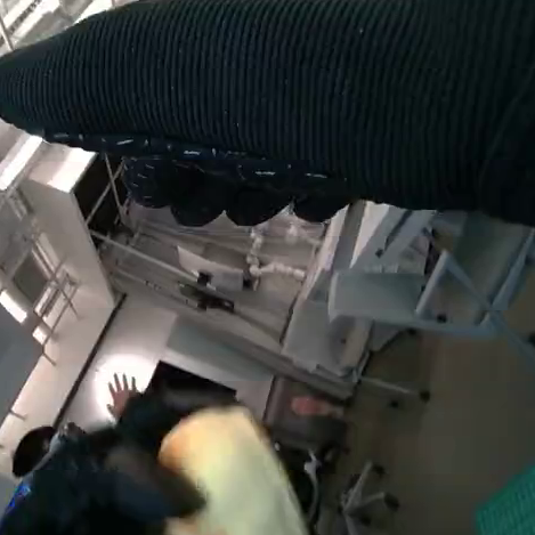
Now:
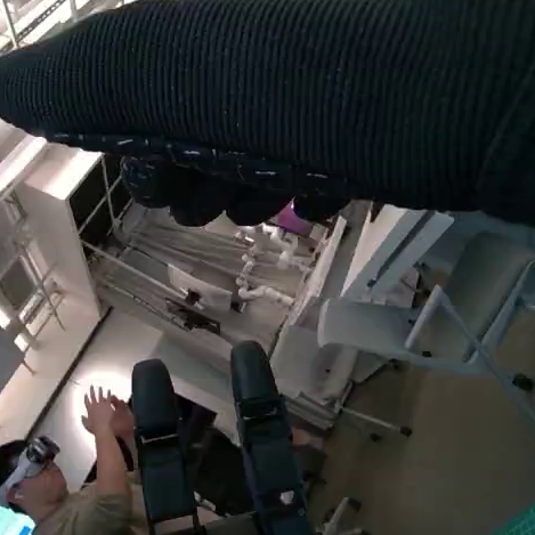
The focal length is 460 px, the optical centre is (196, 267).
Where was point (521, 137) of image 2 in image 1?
on the gripper
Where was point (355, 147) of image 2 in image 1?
on the gripper
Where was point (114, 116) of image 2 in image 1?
on the gripper
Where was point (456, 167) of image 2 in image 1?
on the gripper
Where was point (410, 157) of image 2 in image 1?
on the gripper
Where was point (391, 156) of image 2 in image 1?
on the gripper
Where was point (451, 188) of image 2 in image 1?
on the gripper
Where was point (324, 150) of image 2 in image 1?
on the gripper
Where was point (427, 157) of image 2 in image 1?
on the gripper
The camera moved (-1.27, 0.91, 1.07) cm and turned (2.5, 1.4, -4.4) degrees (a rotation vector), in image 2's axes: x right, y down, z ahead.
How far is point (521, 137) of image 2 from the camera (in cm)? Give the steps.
Same point in image 1: it moves with the camera, so can't triangulate
Depth by eye ≈ 5.5 cm
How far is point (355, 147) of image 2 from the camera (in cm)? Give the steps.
Same point in image 1: it moves with the camera, so can't triangulate
Depth by eye ≈ 6.7 cm
